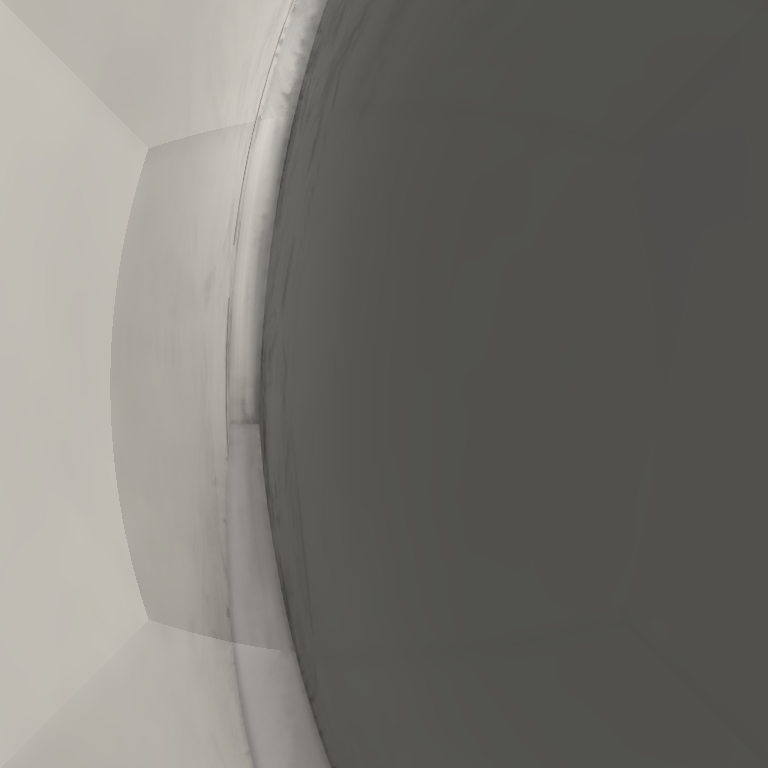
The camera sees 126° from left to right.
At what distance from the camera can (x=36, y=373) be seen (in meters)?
0.09

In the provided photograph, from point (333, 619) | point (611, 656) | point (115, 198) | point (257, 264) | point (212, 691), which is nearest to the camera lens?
point (611, 656)

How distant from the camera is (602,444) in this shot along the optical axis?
0.06m

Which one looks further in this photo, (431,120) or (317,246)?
(317,246)

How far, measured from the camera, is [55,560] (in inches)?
3.34

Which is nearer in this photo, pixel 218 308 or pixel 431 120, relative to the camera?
pixel 431 120

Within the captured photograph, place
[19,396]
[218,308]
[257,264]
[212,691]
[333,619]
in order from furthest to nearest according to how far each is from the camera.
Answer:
[257,264]
[218,308]
[212,691]
[333,619]
[19,396]

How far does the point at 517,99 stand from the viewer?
0.259 ft

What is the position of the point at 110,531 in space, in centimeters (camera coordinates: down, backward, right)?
(8.9, -15.0, -16.4)

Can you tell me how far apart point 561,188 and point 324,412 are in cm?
26.0

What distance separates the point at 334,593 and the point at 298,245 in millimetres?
493

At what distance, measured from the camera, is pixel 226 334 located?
1269 millimetres

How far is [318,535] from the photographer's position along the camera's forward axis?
32.9cm

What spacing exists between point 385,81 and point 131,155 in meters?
0.18

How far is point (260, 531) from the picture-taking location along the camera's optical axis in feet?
3.54

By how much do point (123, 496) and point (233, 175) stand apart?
85.9 centimetres

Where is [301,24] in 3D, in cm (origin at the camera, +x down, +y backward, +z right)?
(-187.0, -107.9, -42.9)

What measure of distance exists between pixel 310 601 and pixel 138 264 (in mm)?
435

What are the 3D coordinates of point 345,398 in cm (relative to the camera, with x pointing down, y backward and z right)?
(1.0, -24.0, -2.7)

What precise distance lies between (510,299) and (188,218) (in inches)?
16.23

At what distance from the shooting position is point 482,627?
0.09 m

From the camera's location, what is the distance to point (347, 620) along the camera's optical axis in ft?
0.78

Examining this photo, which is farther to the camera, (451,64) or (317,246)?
(317,246)
